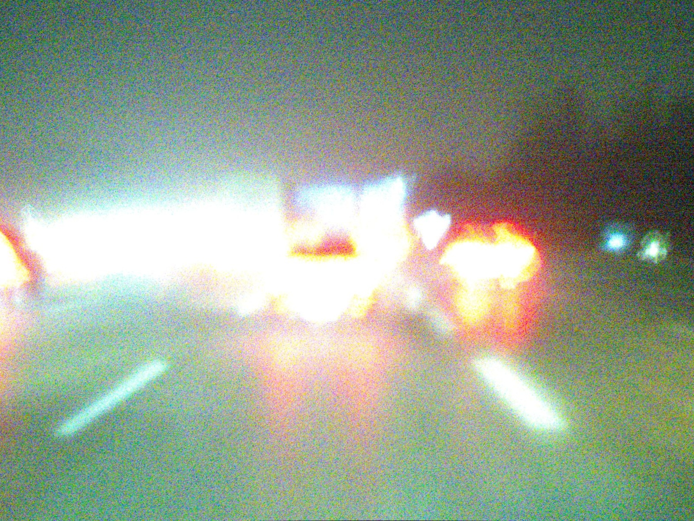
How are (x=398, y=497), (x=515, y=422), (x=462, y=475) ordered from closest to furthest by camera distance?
(x=398, y=497), (x=462, y=475), (x=515, y=422)

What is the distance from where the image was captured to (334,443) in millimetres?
10779

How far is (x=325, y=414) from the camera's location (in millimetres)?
12813

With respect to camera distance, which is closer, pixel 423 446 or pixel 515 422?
pixel 423 446

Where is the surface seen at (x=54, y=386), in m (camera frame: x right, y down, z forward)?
(-2.88, 1.24, 14.72)

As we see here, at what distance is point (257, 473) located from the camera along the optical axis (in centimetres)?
943

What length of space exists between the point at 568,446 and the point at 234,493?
296 cm

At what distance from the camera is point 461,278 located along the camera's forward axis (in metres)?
40.5

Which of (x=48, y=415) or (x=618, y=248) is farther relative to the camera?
(x=618, y=248)

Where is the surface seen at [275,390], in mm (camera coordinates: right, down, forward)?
(-697, 1249, 14432)

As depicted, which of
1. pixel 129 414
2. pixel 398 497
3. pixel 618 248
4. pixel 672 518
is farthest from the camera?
pixel 618 248

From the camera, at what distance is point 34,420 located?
40.0 ft

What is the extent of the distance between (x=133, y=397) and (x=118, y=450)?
10.7 feet

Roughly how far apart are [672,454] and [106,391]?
5945 millimetres

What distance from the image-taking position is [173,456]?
10.1 meters

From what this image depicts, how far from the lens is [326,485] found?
8942 millimetres

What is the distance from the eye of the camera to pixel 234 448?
10.4 meters

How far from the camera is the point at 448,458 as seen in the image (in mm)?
9936

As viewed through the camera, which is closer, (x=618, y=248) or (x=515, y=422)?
(x=515, y=422)

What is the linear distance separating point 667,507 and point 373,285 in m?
13.3

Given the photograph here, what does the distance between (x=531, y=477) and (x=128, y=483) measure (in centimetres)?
249

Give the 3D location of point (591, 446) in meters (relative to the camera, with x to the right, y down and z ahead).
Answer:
(1.74, 1.31, 10.55)

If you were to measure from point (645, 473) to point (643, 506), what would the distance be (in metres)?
1.23
